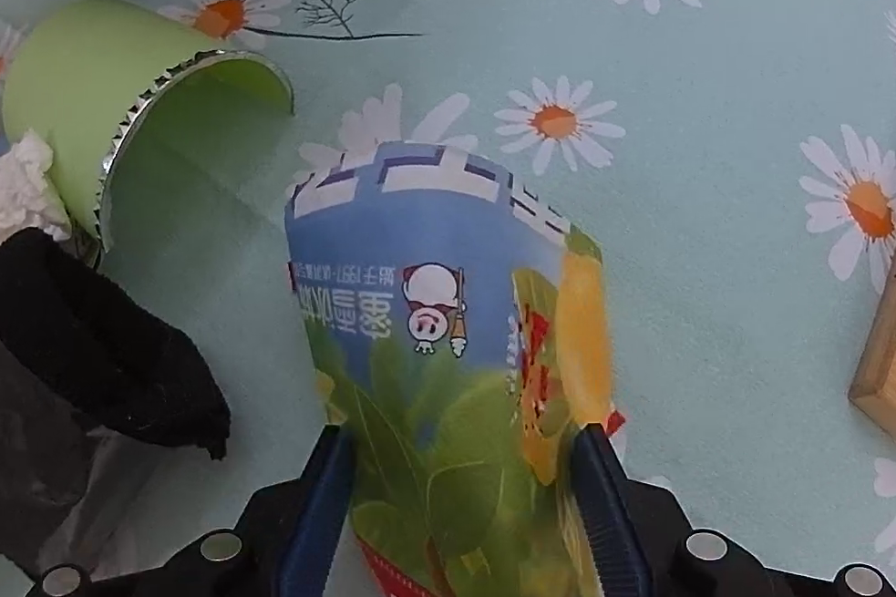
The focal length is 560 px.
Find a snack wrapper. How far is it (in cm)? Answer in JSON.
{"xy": [448, 297], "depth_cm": 9.8}
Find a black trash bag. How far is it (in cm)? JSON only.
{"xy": [48, 396], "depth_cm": 9.3}
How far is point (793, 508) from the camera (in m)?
0.13
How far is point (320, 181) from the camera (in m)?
0.11
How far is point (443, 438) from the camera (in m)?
0.10
